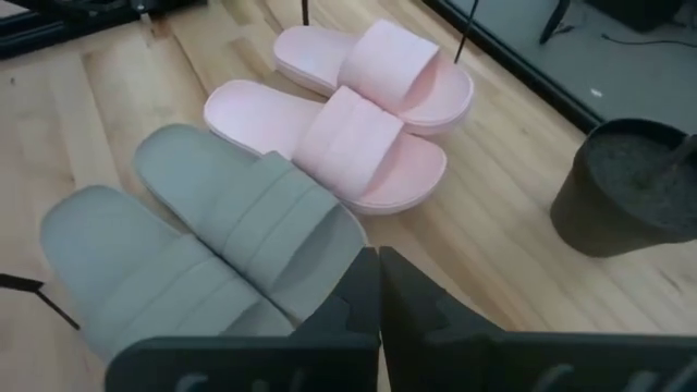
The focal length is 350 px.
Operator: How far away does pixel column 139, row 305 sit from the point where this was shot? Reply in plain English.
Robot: The distance between the camera and pixel column 139, row 305 comes out to 23.4 cm.
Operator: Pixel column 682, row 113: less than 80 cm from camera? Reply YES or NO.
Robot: NO.
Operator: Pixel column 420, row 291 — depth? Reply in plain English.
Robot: From where the picture was taken, pixel column 420, row 291 is about 7.6 cm away.
